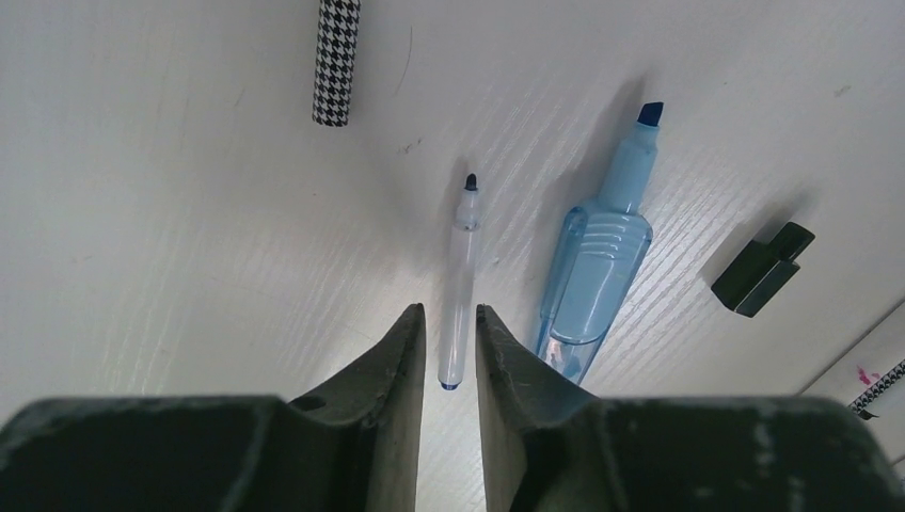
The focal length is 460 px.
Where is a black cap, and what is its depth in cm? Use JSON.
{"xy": [762, 269], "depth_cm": 14.9}
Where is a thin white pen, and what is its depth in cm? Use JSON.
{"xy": [463, 244], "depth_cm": 14.9}
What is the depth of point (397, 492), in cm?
7.3
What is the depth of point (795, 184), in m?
0.143
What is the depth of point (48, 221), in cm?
14.4
